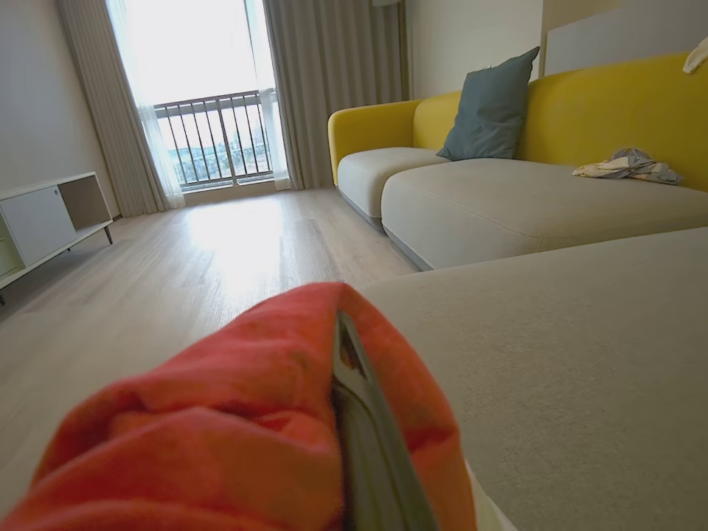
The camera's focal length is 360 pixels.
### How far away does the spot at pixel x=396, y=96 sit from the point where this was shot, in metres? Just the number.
3.46

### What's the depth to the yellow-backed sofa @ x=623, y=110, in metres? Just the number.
1.10

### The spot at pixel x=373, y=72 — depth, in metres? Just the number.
3.35

